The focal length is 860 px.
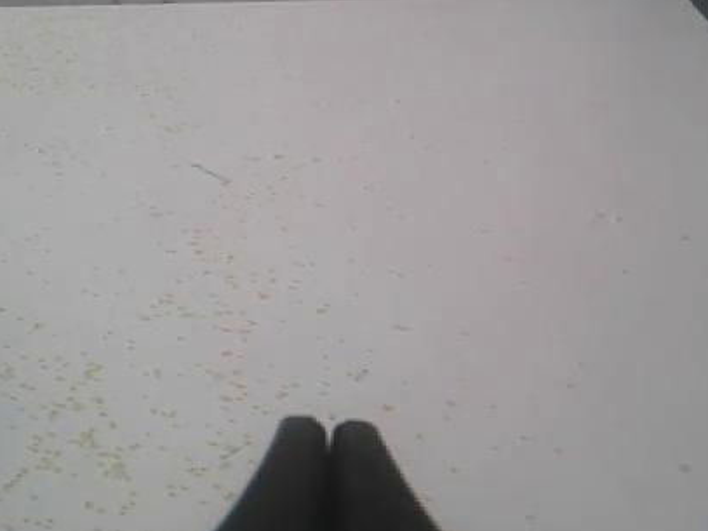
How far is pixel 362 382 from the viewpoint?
0.351 metres

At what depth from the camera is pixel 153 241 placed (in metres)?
0.432

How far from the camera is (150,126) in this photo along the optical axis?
53.4cm

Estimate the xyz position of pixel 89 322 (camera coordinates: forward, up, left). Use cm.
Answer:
(38.1, -2.6, 11.8)

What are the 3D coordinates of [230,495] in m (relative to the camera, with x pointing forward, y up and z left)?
(0.306, -0.082, 0.044)

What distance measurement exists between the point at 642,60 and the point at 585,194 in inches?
7.51

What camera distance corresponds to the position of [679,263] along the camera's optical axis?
16.33 inches

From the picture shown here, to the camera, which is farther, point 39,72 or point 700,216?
point 39,72

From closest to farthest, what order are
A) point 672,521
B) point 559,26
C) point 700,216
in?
1. point 672,521
2. point 700,216
3. point 559,26

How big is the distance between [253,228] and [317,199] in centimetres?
4.3

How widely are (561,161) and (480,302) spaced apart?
0.141 meters

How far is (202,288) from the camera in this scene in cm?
40.2

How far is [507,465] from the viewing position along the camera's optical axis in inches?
12.45

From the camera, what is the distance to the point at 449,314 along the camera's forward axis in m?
0.384

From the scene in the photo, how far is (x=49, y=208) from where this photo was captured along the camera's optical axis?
45.7 centimetres

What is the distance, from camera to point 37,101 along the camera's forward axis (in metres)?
0.563

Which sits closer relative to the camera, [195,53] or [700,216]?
[700,216]

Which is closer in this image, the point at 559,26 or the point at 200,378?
the point at 200,378

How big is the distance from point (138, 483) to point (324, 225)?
177mm

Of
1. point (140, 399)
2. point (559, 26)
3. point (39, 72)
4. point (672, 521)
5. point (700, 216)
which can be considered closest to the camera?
point (672, 521)

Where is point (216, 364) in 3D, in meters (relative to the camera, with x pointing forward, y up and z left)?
(0.360, -0.042, 0.058)

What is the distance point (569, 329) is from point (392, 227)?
0.109m
